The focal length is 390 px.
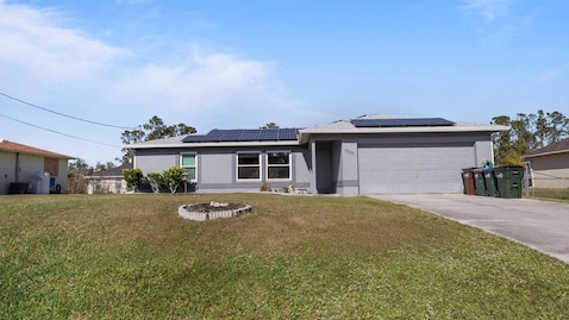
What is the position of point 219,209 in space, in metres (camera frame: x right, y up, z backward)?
(-1.28, -0.99, -7.68)

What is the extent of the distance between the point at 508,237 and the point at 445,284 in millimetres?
2759

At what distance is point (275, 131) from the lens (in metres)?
20.1

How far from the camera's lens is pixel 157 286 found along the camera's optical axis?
4.70m

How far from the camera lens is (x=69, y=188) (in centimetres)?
2887

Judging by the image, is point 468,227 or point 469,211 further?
point 469,211

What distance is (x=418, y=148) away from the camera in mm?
16070

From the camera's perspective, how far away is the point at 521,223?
778cm

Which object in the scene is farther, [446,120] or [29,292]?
[446,120]

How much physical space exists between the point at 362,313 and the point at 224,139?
14.9 m

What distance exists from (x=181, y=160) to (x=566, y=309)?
16.4m

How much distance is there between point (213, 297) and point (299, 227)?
2.62 meters

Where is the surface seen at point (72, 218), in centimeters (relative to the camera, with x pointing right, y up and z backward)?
(-408, -112, -747)

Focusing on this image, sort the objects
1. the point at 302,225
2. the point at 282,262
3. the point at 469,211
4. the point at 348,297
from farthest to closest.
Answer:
the point at 469,211 → the point at 302,225 → the point at 282,262 → the point at 348,297

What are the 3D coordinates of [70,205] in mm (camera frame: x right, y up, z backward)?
(-4906, -1035, -8913)

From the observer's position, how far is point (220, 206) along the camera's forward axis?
8094mm

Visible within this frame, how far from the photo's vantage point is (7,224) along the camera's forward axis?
703 cm

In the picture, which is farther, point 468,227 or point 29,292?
point 468,227

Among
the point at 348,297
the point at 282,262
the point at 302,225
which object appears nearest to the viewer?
the point at 348,297

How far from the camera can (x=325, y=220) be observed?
729cm

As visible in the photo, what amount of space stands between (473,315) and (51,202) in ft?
31.1

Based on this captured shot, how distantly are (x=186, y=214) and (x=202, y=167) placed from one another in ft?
35.7

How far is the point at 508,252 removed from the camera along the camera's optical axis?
17.7ft
